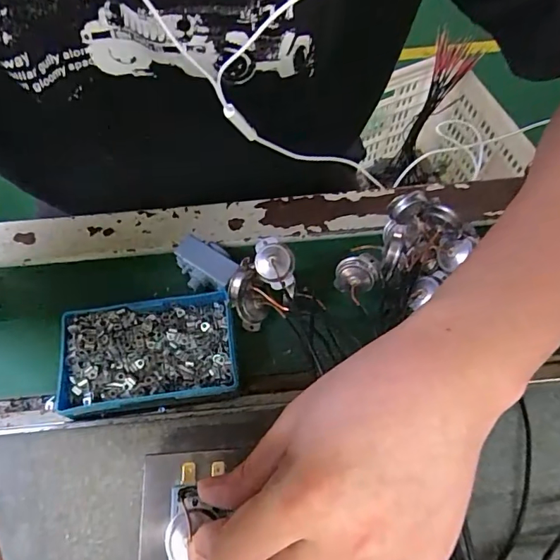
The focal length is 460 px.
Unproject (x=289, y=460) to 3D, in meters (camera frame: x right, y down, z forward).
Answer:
(0.004, 0.069, 0.178)

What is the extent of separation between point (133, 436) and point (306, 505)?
0.151 meters

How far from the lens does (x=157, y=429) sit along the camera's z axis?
283 mm

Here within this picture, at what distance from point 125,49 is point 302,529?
0.261 m

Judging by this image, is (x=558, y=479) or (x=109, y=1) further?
(x=558, y=479)

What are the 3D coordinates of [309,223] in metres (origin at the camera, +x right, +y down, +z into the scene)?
(0.023, -0.044, 0.362)

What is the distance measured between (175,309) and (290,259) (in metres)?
0.090

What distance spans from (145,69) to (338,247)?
178 mm

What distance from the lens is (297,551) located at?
17.7cm

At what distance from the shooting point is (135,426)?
282 millimetres

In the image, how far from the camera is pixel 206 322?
32.6 cm

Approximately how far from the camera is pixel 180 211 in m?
0.371

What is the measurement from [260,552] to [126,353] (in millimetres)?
180

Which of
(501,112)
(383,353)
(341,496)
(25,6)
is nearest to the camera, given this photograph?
(341,496)

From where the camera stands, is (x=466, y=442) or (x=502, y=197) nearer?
(x=466, y=442)

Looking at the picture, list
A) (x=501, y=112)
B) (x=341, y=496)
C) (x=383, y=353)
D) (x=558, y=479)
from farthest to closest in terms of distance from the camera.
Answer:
(x=501, y=112)
(x=558, y=479)
(x=383, y=353)
(x=341, y=496)

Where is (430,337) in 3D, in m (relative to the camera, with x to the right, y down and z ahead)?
(0.063, 0.024, 0.193)

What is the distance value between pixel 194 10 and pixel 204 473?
238 millimetres

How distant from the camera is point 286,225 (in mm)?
362

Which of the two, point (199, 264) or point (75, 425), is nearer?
point (75, 425)

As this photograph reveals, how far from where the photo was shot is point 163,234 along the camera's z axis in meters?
0.362

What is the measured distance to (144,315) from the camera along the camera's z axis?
32.3cm

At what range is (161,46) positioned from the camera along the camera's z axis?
0.837 feet
